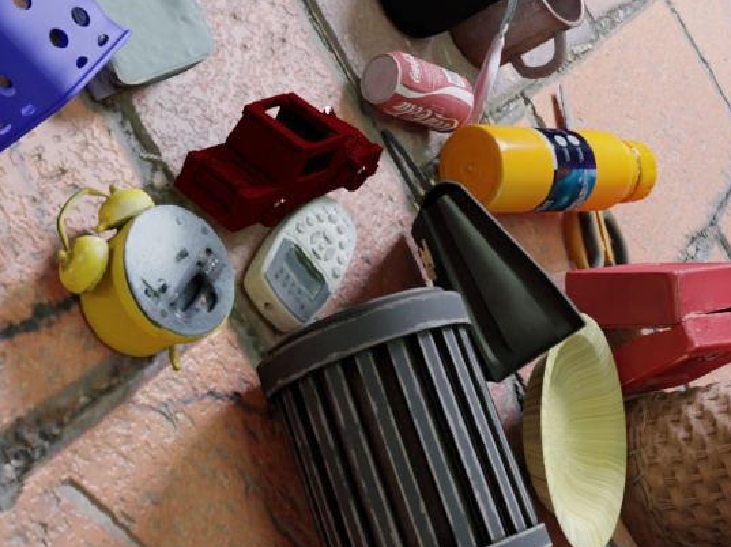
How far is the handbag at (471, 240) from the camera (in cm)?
92.0
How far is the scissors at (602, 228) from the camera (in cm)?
125.9
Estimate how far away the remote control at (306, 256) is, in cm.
87.6
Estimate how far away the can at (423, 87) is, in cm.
105.5
